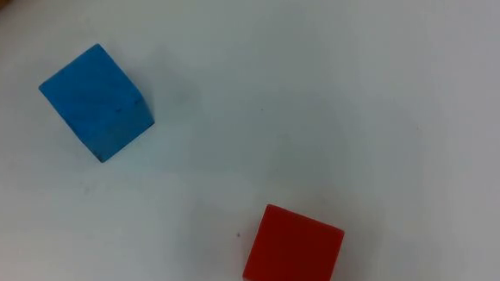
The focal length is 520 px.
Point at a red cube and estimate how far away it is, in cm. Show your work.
Position in the image: (293, 253)
Edge pixels: (253, 242), (334, 271)
Size in pixels = √((334 − 253)² + (271 − 242)²) = 86 px
Actual size ≈ 4.9 cm
Distance from the camera = focal length × actual size / size in pixels = 520 × 4.9 / 86 = 29.6 cm
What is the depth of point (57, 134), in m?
0.386
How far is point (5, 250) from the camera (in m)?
0.368
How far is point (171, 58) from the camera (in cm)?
39.7
